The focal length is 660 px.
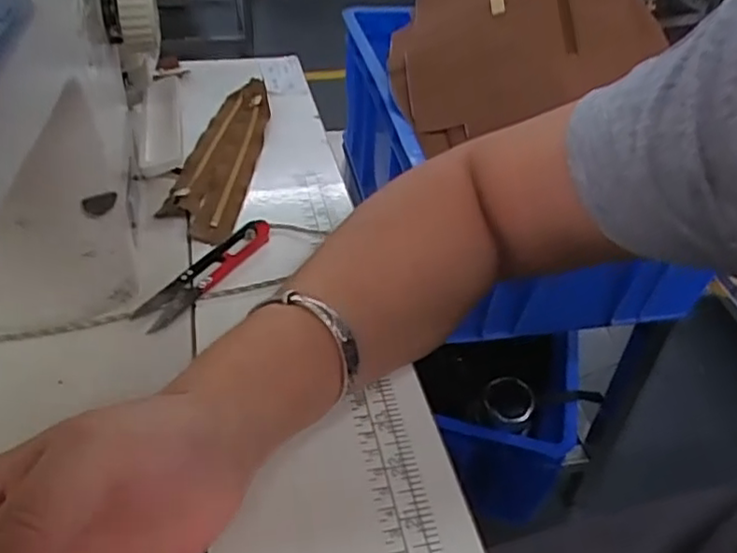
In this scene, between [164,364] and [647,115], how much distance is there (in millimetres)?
263

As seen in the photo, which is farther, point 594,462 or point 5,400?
point 594,462

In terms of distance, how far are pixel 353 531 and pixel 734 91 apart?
0.764ft

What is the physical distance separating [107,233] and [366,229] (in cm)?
13.6

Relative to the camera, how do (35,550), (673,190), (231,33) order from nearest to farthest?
1. (35,550)
2. (673,190)
3. (231,33)

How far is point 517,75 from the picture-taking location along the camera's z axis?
681mm

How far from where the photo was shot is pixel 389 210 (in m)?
0.337

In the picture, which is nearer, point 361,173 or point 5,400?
point 5,400

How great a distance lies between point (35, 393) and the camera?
0.321 metres

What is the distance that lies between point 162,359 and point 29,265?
8.0 centimetres

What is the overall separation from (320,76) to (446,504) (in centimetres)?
201.1

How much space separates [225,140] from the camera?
505 mm

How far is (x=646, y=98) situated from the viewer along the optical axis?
288mm

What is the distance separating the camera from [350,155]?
99.5 centimetres

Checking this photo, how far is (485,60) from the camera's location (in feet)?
2.255

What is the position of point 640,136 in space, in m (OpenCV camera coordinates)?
(0.116, -0.060, 0.284)

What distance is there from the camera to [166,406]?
0.218 metres

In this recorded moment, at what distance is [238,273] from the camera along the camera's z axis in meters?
0.395

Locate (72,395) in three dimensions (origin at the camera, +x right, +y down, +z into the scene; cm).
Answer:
(-14.5, 5.8, 32.3)

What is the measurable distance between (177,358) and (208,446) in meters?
0.137

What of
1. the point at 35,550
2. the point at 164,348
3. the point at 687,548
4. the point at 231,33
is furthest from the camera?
the point at 231,33

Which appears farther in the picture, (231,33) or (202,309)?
(231,33)

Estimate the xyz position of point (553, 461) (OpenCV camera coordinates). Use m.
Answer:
(0.230, 0.231, 0.824)
